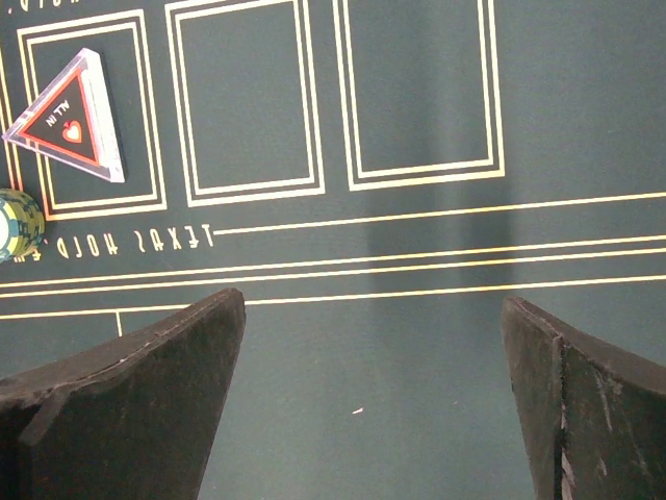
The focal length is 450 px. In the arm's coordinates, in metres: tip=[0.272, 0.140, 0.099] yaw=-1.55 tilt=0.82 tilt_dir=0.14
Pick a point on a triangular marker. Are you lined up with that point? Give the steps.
Triangular marker: at (66, 129)
Where the gripper would land, going straight down: (400, 271)
Offset right in the picture ≈ -0.181 m
Offset up in the picture ≈ 0.079 m
Picture right, in the arm's axes = (cos(yaw), sin(yaw)) = (cos(-1.55), sin(-1.55)) = (0.021, -1.000)
Picture up, in the arm's axes = (-sin(yaw), cos(yaw)) = (1.000, 0.021)
Move = offset right * picture right + offset up * picture up = -0.181 * (0.021, -1.000) + 0.079 * (1.000, 0.021) = (0.075, 0.183) m
New position = tip + move = (0.272, 0.140) + (0.075, 0.183) = (0.347, 0.323) m
Distance to move = sqrt(0.075^2 + 0.183^2) = 0.198 m
Lined up (within 0.02 m)? 0.198 >= 0.02, so no
